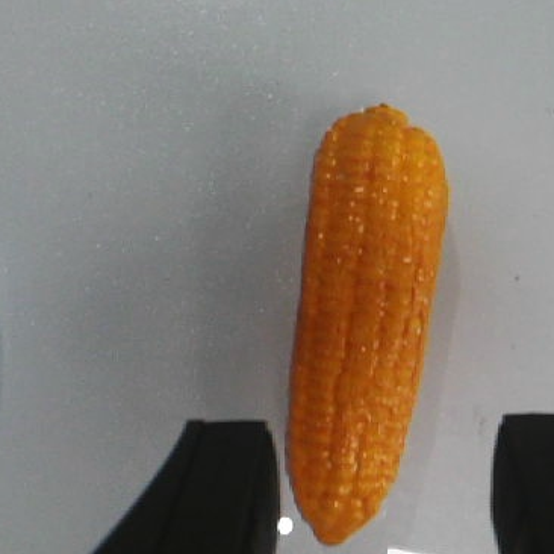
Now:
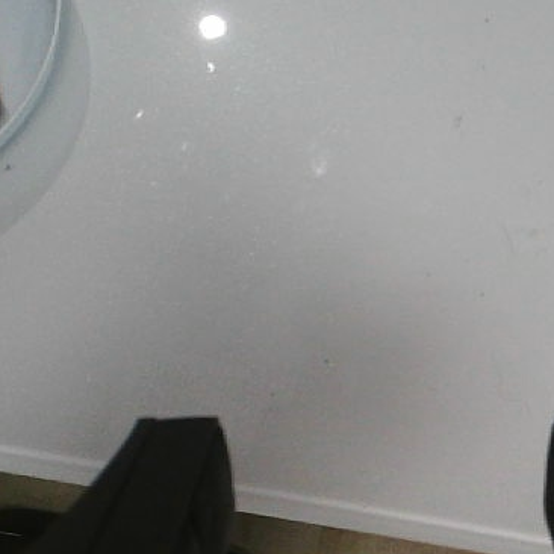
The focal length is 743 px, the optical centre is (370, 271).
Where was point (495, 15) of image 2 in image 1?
[527, 271]
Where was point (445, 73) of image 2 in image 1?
[462, 356]
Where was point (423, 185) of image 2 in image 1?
[432, 517]
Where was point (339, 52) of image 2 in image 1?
hidden
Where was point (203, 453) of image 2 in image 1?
on the gripper
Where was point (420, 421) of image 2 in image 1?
out of view
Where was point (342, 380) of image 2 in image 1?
out of view
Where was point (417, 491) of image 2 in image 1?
out of view
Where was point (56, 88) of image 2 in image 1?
out of view
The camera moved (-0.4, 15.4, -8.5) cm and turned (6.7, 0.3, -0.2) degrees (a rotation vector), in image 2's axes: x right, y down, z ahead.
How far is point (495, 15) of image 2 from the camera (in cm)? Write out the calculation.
Same point in image 1: (527, 271)
Lens distortion: small
Without the rotation = (527, 271) rotated by (-6.7, -0.3, 0.2) degrees = (524, 359)
Shift in y = 359 - 15 = 344 px
Pixels from centre = 359 - 271 = 88 px
Depth = (focal length * move down - pixels from centre * move ahead) / shift = (743 * 15.4 - 88 * (-8.5)) / 344 = (11442.2 - (-748)) / 344 = 12190.2 / 344 = 35.4 cm
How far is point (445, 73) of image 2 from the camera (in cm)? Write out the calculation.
Same point in image 1: (462, 356)
Lens distortion: small
Without the rotation = (462, 356) rotated by (-6.7, -0.3, 0.2) degrees = (459, 446)
Shift in y = 446 - 73 = 373 px
Pixels from centre = 446 - 271 = 175 px
Depth = (focal length * move down - pixels from centre * move ahead) / shift = (743 * 15.4 - 175 * (-8.5)) / 373 = (11442.2 - (-1487.5)) / 373 = 12929.7 / 373 = 34.7 cm
